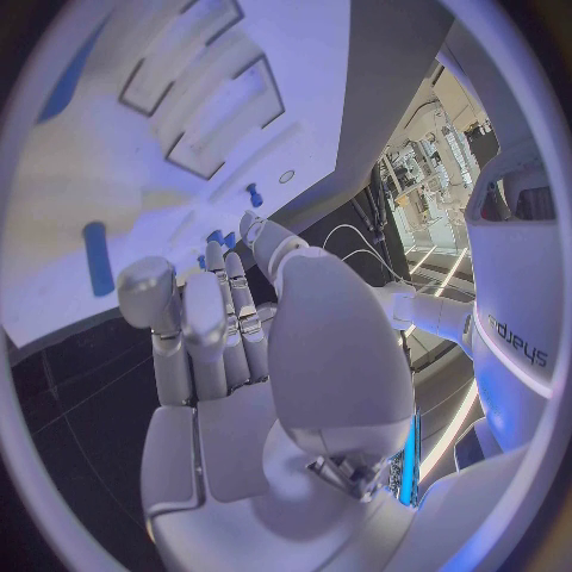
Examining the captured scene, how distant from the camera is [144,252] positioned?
0.479 ft

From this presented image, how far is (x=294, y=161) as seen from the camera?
0.561 feet

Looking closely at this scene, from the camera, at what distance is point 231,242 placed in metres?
0.249

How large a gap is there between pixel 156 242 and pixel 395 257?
1.606 metres

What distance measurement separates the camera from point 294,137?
0.435 ft

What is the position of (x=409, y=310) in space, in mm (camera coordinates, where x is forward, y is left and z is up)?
(373, -374, -57)

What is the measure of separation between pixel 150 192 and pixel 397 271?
64.21 inches

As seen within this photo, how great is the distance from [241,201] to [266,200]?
5.2 cm

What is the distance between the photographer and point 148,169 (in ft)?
0.248

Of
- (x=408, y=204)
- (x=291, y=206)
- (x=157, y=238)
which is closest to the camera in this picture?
(x=157, y=238)

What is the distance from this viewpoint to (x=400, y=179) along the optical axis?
2.531 m

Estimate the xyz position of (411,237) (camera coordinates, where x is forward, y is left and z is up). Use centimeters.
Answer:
(330.7, -345.8, 100.5)

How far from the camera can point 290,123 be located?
11.2cm

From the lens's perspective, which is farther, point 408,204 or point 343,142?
point 408,204

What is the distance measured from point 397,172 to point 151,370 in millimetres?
4262

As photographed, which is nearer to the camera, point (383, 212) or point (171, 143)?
point (171, 143)

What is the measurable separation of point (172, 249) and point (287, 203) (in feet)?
0.683

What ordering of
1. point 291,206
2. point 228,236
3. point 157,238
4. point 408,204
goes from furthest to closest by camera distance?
point 408,204
point 291,206
point 228,236
point 157,238

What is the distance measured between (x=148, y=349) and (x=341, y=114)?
0.933 meters

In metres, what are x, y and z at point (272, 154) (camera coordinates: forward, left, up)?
(0.137, 0.007, 0.102)

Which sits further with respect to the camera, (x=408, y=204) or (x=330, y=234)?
(x=408, y=204)

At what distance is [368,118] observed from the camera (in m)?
0.148

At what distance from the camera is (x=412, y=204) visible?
262.7 centimetres
